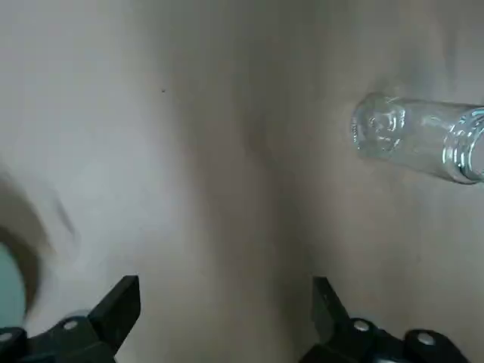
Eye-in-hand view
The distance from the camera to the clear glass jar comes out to 10 inches.
